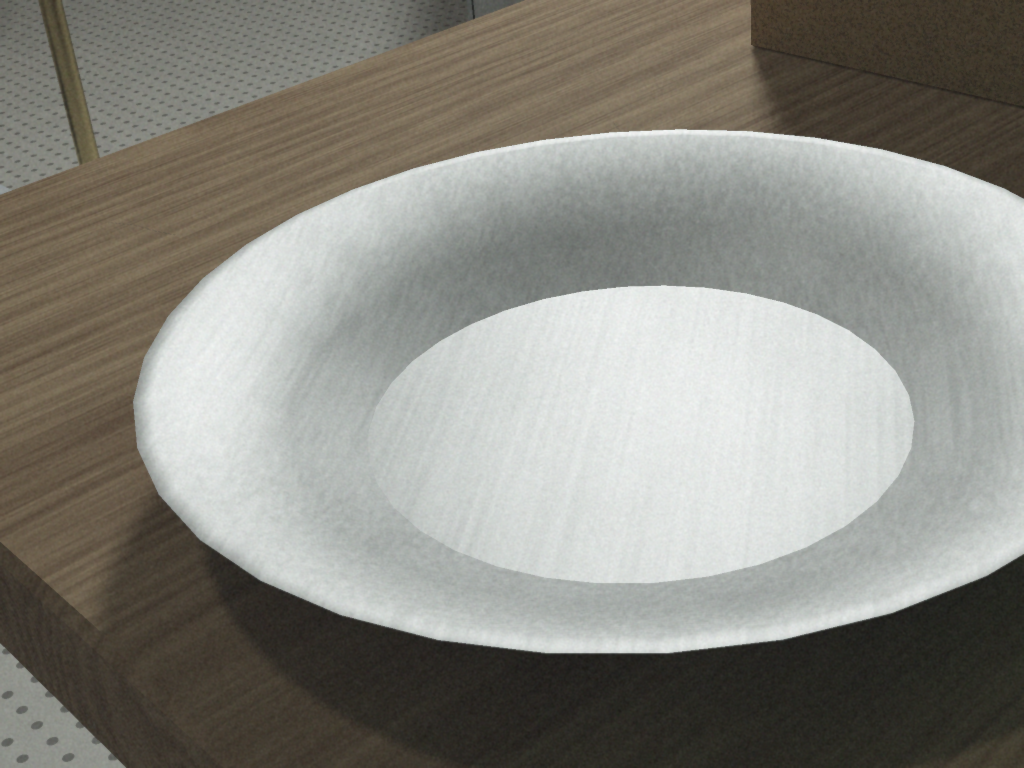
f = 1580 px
1. Please report the distance between the lens and the plate at column 610, row 393.
28.3 centimetres.
2. Between the spot at column 745, row 28 and the spot at column 1016, row 573, which is nearer the lens?
The spot at column 1016, row 573.
3. How much distance lies between the spot at column 745, row 28 and the plate at column 610, row 393, point to point?
20.4 centimetres.
4. Please report the distance between the lens and the spot at column 238, row 336.
28.6 centimetres.
5. Which is the more faraway one, the spot at column 494, row 137 or the spot at column 700, row 423?
The spot at column 494, row 137.
6. How far does the spot at column 886, row 404 lie from the point of view of this shot?
27.2 centimetres.
